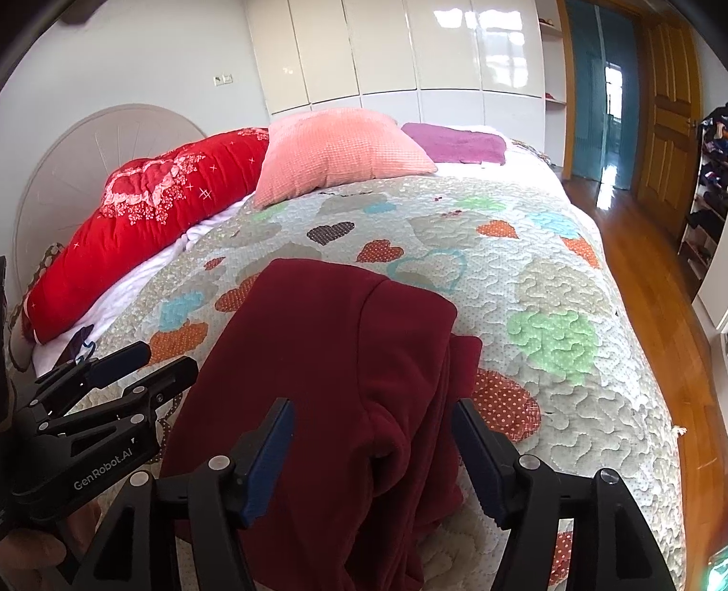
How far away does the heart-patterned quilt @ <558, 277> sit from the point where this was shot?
Estimated at 29.4 centimetres.
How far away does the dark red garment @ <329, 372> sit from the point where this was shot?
Estimated at 18.2 centimetres.
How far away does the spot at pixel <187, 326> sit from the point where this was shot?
Estimated at 34.5 centimetres.
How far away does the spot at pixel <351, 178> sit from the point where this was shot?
Estimated at 63.2 centimetres.
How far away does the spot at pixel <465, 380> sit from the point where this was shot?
Estimated at 20.4 centimetres.
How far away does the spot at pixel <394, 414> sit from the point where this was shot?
Estimated at 14.6 centimetres.
